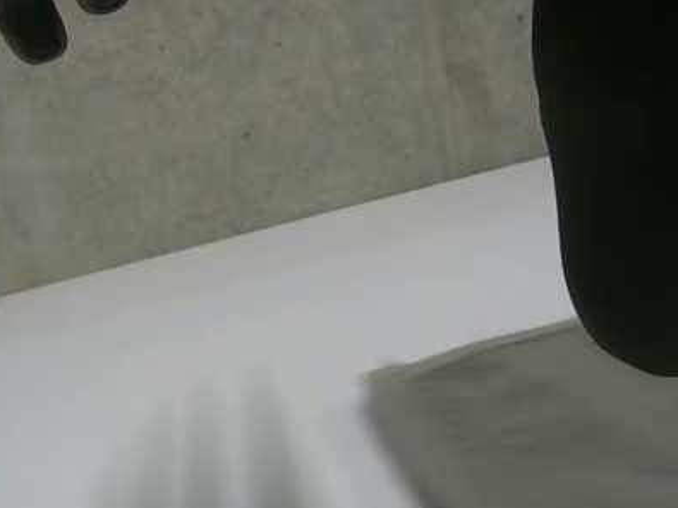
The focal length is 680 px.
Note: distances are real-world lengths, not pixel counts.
* **distance between pixel (577,344) and pixel (59,127):** 0.524 metres.
* **farther item, pixel (419,249) vs pixel (139,230):** Pixel (139,230).
* **pixel (122,191) depth from viewpoint:** 0.673 metres.
* **dist pixel (139,230) to pixel (526,83):** 0.438 metres.
* **pixel (526,83) depth estimate:** 0.723 metres.
* **pixel (577,344)/pixel (59,127) closer to camera:** Pixel (577,344).
